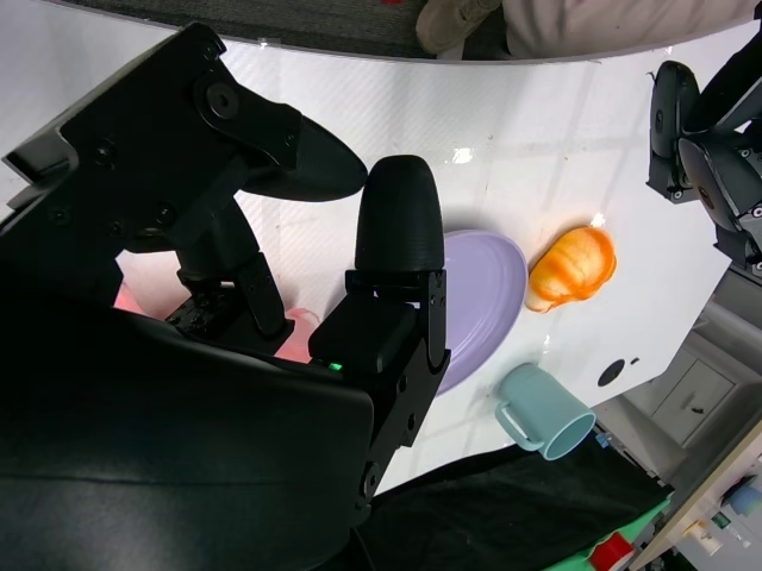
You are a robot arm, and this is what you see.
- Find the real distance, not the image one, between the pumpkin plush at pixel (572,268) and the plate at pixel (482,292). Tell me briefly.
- ~90 millimetres
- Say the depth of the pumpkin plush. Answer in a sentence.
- The camera is 456 millimetres from the pumpkin plush.
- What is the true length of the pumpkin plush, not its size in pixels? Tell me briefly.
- close to 108 millimetres
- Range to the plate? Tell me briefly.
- Looks like 457 millimetres.
